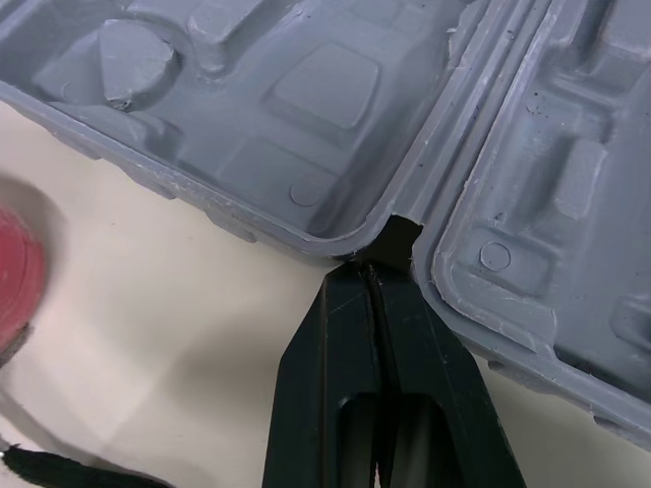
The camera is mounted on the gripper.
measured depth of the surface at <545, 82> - 0.115 meters
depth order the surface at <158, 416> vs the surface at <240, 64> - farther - the surface at <240, 64>
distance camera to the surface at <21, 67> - 0.118 meters
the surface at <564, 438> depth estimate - 0.088 meters
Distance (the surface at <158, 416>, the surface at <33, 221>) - 0.066 meters
